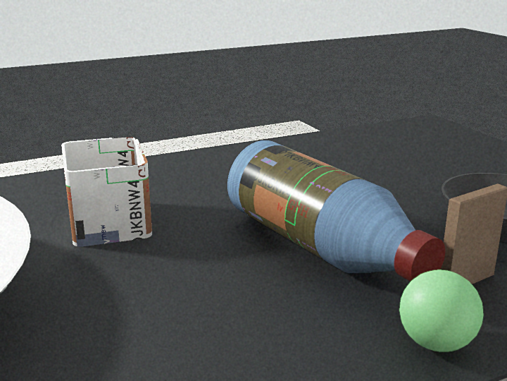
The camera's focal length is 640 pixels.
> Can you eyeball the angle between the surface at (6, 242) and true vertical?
52°.
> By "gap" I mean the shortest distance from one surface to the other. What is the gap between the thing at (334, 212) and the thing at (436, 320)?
1.0 centimetres.
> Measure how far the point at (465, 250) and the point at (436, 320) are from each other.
8.3 centimetres.
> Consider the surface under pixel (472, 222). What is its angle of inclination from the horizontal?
90°.
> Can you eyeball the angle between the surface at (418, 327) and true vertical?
1°.
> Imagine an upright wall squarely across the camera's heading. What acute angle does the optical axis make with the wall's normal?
23°.
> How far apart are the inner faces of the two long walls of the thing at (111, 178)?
5.3 centimetres.
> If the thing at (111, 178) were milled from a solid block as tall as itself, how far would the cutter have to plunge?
5.5 centimetres.
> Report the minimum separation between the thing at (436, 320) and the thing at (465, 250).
3.2 centimetres.
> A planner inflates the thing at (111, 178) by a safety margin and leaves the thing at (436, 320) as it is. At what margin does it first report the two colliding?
19.6 centimetres.
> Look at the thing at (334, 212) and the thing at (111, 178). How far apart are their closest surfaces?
5.9 centimetres.
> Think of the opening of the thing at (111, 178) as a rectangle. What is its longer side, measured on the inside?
6.4 centimetres.
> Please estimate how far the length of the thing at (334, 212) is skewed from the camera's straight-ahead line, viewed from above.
36°.
